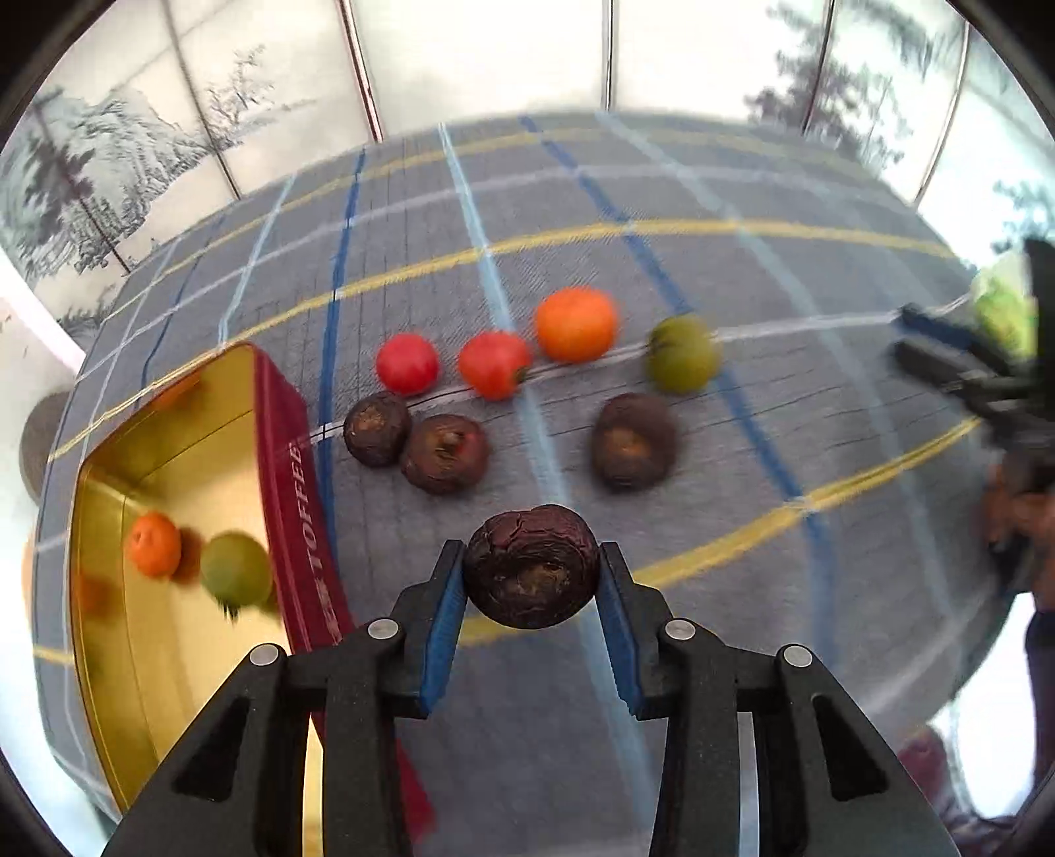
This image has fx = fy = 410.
Question: Jaw opening for the dark brown wrinkled fruit @ column 531, row 566? Reply in plain English.
Answer: Around 3.7 centimetres across.

Question: Distance of the green fruit @ column 680, row 354 from the lens? Reply in plain English.
Answer: Its depth is about 16.9 centimetres.

